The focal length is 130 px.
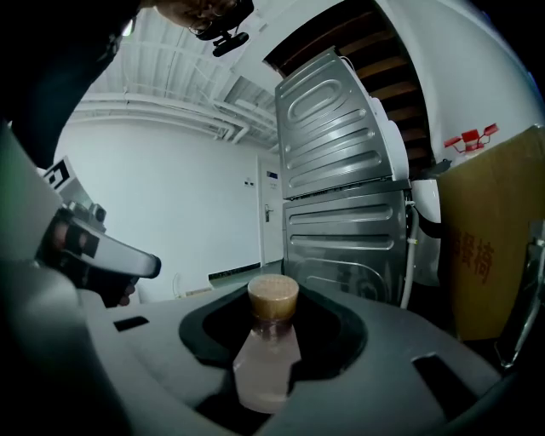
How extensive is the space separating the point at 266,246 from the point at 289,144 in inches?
76.94

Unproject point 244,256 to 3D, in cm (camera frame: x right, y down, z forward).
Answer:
(-48.9, 61.5, 203.4)

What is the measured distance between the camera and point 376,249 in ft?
1.113

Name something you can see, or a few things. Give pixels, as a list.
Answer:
- cork-stoppered bottle (266, 367)

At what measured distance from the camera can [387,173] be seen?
30.8cm

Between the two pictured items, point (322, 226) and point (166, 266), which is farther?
point (166, 266)

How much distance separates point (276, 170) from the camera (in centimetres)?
262.0

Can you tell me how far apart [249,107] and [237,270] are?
2.375 meters

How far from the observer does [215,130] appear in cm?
171.7

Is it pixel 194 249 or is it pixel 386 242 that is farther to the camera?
pixel 194 249

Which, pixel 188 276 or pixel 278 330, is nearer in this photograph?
pixel 278 330

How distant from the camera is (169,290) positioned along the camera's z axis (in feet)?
4.133

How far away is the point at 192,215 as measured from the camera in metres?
1.572

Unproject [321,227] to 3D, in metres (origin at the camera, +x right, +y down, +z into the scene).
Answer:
(0.183, 0.033, 0.487)

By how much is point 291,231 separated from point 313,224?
124 millimetres

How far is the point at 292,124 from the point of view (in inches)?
22.47

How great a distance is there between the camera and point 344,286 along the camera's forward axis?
16.14 inches

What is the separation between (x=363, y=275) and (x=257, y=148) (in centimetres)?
261.5
